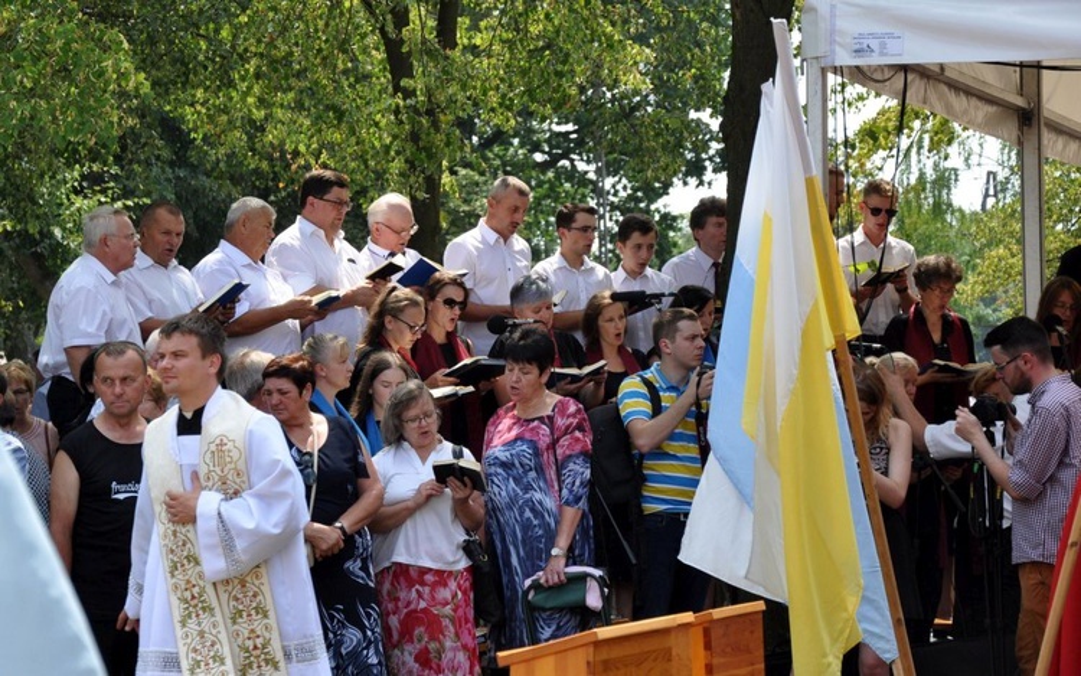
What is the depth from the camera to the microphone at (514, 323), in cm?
928.1
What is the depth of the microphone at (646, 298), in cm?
936.7
